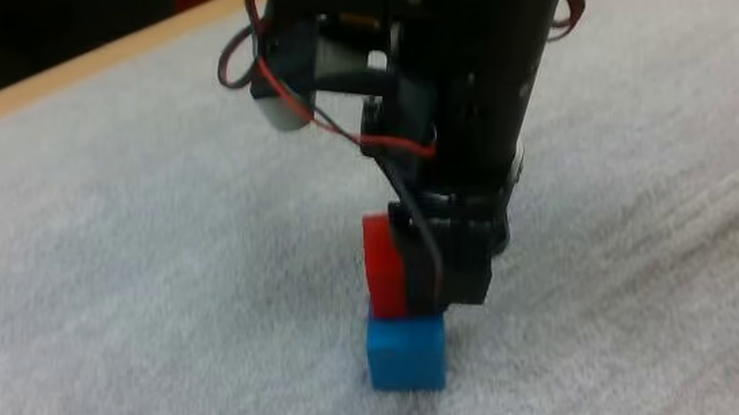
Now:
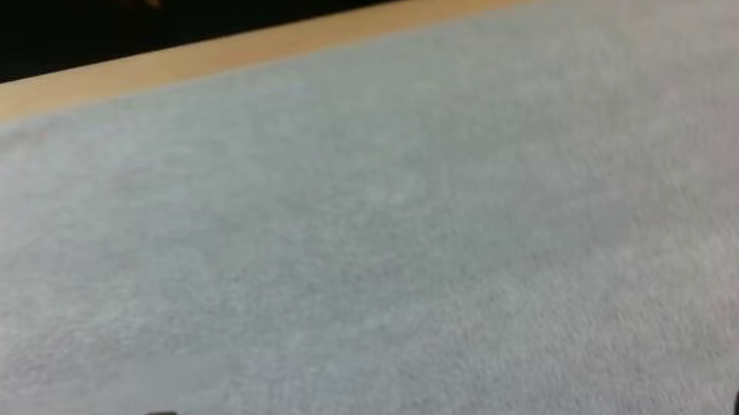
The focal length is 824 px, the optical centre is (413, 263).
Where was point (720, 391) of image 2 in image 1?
hidden
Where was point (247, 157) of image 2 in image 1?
out of view
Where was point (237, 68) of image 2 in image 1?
out of view
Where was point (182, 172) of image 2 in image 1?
out of view
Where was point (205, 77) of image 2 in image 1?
out of view
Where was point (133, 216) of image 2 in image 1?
out of view
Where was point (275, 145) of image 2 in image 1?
out of view
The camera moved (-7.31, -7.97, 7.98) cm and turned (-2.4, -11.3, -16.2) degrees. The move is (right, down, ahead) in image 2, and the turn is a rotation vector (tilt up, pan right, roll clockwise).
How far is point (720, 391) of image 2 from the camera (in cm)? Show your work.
In image 1: hidden, so can't triangulate
Depth by eye ≈ 40.7 cm
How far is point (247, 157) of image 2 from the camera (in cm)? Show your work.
In image 1: out of view, so can't triangulate
Depth by eye ≈ 52.6 cm
